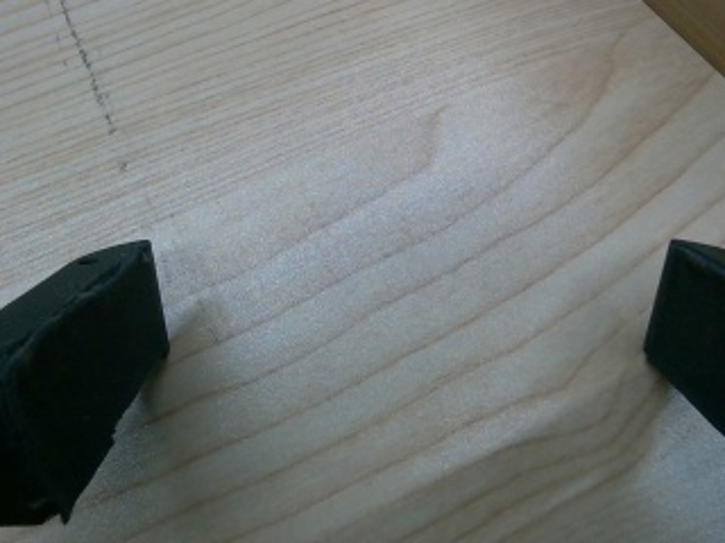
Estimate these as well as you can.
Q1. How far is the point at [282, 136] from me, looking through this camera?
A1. 0.115 meters

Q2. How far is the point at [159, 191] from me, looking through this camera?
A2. 0.108 meters

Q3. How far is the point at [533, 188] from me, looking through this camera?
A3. 0.111 meters

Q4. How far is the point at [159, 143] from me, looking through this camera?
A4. 0.113 meters

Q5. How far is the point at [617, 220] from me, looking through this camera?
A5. 0.109 meters

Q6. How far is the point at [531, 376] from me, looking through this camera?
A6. 0.096 meters

